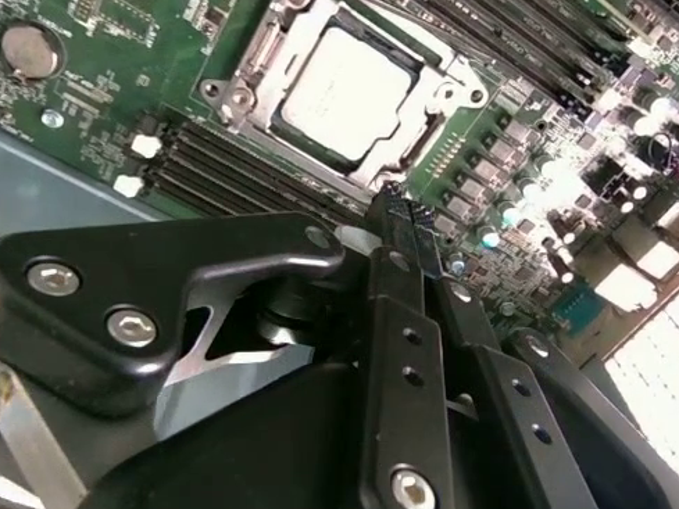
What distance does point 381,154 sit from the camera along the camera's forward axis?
9.20 inches

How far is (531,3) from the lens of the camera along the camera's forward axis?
0.21m

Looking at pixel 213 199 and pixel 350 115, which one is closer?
pixel 350 115

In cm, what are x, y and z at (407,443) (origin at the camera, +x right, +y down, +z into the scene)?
(0.9, 2.4, 6.9)

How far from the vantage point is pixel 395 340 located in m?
0.09

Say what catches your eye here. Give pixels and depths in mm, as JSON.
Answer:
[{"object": "metal-framed socket", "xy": [254, 71], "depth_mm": 218}, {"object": "green motherboard", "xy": [78, 0], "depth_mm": 212}]

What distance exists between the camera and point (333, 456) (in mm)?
72

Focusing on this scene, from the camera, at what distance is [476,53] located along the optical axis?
0.716 feet

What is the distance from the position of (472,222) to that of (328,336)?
16.1 centimetres

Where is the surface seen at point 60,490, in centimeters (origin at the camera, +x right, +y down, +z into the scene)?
(-3.3, 2.8, 6.6)

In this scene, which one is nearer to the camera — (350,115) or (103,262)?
(103,262)

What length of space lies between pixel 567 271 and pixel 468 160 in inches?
2.91

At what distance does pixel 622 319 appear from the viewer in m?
0.25

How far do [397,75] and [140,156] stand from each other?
108 millimetres

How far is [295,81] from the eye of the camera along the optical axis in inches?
8.63

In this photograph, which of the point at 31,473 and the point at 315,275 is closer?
the point at 31,473

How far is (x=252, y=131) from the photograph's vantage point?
235 mm

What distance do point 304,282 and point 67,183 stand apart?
174 millimetres
